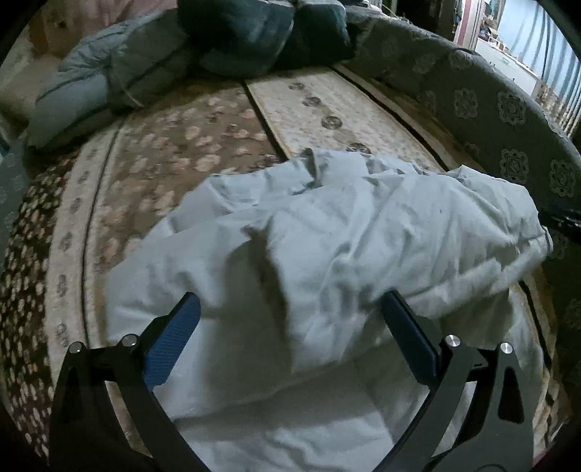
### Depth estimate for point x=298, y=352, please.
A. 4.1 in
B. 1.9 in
A

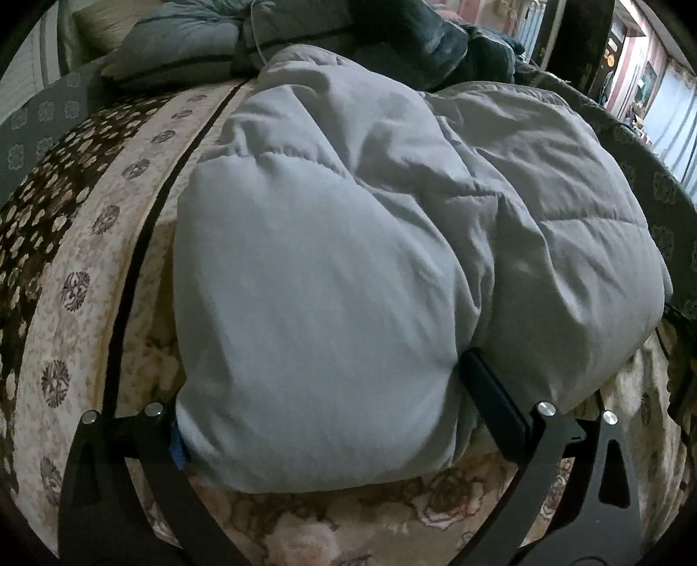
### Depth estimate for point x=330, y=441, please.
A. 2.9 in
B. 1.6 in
A

